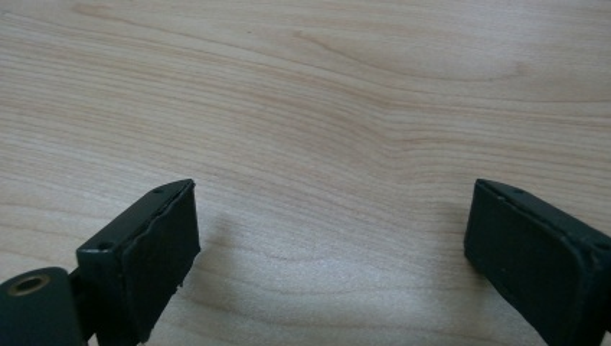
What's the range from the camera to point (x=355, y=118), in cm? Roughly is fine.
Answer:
around 12 centimetres
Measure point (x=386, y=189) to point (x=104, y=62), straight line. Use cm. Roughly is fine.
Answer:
around 13 centimetres
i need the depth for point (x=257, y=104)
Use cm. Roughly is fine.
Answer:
around 13 centimetres
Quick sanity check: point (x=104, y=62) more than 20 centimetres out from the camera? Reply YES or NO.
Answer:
NO
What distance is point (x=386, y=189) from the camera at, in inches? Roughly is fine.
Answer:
around 4 inches
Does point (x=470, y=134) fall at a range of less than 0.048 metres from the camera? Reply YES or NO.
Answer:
NO
